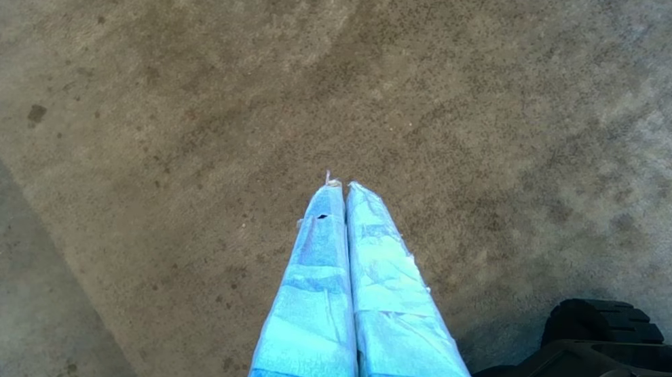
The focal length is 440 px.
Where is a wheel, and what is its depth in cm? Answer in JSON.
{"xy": [607, 321], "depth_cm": 44.8}
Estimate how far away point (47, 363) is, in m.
0.572
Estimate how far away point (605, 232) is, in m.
0.548
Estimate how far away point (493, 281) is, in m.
0.556
